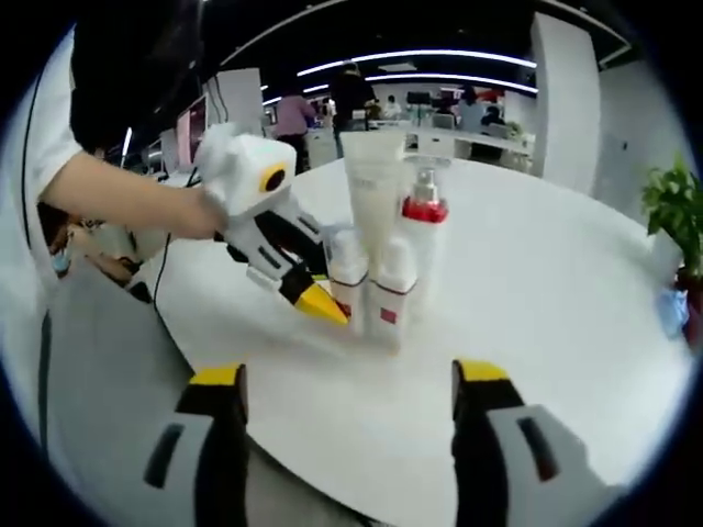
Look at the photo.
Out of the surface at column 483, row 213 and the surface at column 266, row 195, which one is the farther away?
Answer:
surface at column 483, row 213
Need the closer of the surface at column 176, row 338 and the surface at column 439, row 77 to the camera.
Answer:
surface at column 176, row 338
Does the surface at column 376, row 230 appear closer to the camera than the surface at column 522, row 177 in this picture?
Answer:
yes
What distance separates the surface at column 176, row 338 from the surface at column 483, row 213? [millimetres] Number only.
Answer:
607
